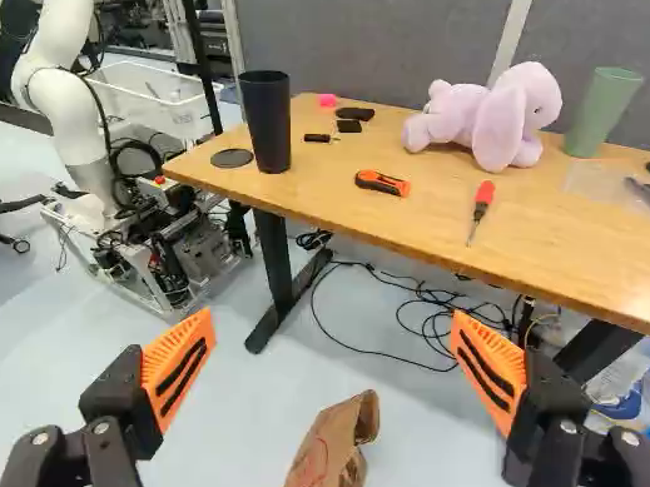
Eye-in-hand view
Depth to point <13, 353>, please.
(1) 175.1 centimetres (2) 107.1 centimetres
2

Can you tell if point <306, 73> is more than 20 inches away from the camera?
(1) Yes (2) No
1

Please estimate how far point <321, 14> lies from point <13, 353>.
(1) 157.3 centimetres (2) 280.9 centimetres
1

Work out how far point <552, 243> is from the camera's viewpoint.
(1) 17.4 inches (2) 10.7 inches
1

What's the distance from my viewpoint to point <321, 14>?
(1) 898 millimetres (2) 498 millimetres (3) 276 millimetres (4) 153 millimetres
1

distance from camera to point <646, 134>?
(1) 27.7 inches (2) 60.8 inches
1

